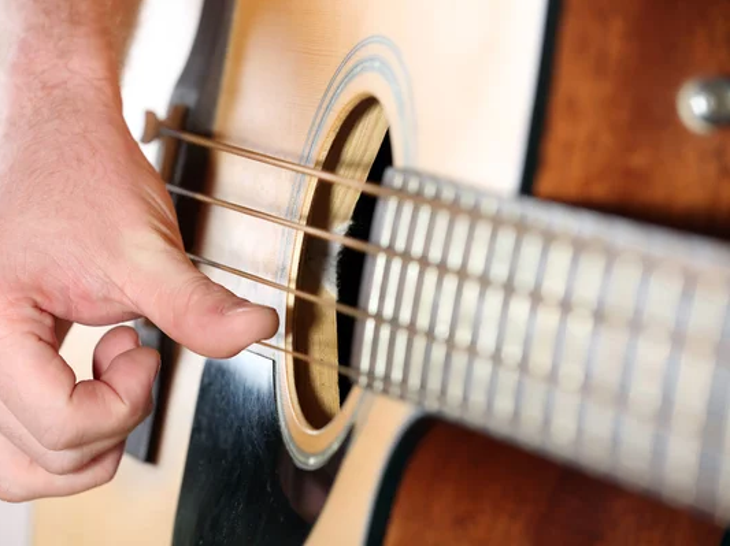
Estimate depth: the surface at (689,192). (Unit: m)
0.328 m
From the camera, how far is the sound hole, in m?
0.416 m
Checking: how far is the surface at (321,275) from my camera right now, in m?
0.421 m
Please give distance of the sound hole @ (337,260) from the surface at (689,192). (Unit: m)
0.126 m
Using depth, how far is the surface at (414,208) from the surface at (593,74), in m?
0.062 m
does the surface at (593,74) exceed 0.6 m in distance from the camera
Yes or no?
no
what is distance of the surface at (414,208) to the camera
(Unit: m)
0.367 m
